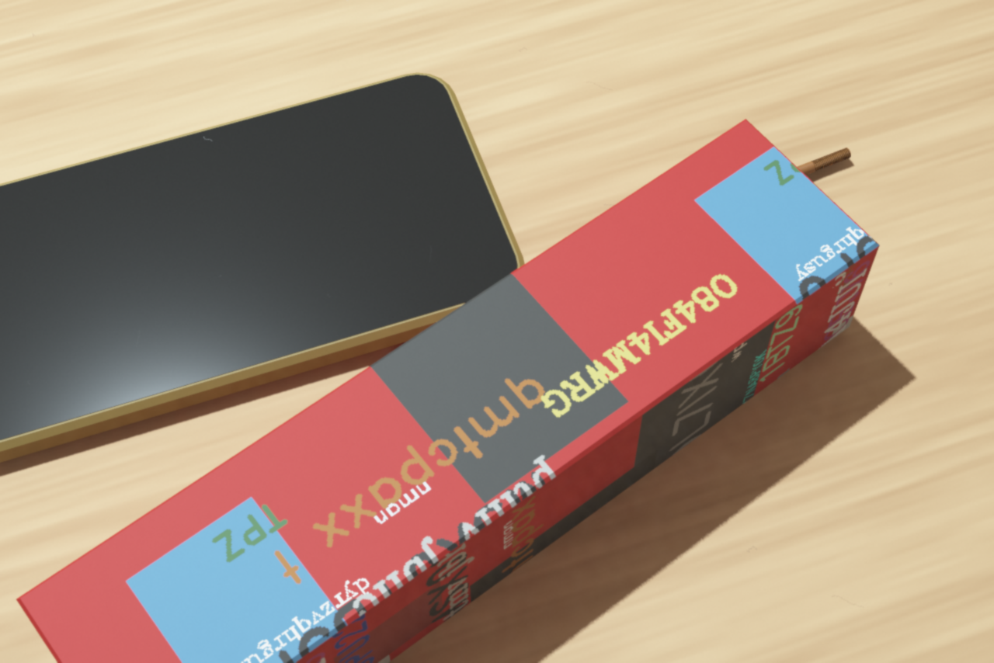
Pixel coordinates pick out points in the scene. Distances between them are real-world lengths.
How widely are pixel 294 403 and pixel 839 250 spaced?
132 millimetres

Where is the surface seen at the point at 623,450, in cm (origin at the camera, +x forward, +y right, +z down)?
(35.0, 2.7, 2.6)

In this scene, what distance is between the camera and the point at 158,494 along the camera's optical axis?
0.373 meters

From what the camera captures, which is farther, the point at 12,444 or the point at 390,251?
the point at 390,251

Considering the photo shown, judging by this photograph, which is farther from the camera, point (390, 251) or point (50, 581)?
point (390, 251)

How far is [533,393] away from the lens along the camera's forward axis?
343 millimetres

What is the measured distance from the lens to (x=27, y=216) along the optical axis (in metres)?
0.402

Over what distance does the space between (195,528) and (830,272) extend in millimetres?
149

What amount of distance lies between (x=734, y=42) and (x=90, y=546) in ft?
0.707

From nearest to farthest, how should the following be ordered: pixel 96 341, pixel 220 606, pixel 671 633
1. pixel 220 606
2. pixel 671 633
3. pixel 96 341

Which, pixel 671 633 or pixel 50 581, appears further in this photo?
pixel 671 633

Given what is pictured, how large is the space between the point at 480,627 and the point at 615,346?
0.228 feet

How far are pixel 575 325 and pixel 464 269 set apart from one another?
0.168ft

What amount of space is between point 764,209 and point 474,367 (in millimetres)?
77

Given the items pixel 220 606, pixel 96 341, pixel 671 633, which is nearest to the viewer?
pixel 220 606

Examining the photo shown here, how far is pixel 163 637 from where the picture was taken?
1.038 feet

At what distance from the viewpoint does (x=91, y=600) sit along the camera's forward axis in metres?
0.320

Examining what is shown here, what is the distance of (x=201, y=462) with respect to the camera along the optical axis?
0.377m

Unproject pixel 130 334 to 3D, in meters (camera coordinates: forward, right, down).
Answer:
(0.385, -0.088, 0.001)

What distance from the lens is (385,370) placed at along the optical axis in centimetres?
34.6

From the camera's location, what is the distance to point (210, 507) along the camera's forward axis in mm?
330

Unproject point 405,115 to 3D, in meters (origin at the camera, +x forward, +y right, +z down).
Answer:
(0.417, -0.024, -0.056)

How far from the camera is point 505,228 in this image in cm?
40.0
